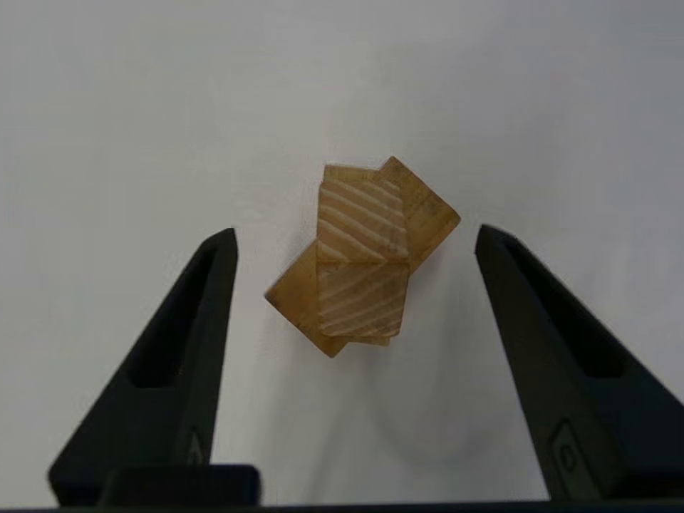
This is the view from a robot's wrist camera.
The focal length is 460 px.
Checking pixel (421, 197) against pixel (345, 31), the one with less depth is pixel (421, 197).
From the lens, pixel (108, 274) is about 19 centimetres away.
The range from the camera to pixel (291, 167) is 19 centimetres.
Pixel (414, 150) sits 19 centimetres from the camera.
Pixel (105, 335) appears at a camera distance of 19 centimetres.
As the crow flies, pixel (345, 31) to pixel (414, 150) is 6 centimetres.
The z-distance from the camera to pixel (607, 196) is 18 centimetres.
